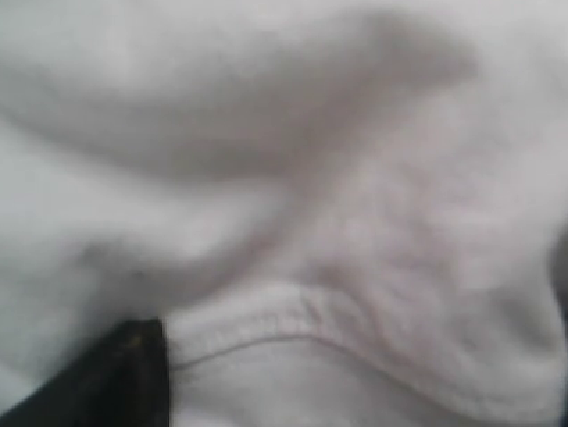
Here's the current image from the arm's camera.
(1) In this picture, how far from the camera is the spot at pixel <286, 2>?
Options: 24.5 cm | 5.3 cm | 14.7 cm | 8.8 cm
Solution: 8.8 cm
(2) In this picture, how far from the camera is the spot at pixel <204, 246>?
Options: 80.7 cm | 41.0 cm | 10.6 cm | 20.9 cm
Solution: 10.6 cm
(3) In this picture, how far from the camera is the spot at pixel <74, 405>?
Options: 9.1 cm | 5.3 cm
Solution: 9.1 cm
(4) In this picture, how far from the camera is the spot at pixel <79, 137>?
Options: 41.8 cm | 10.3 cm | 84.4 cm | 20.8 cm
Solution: 10.3 cm
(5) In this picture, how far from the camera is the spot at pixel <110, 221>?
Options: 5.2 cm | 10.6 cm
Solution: 10.6 cm
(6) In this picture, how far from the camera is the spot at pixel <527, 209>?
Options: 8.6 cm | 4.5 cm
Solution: 8.6 cm
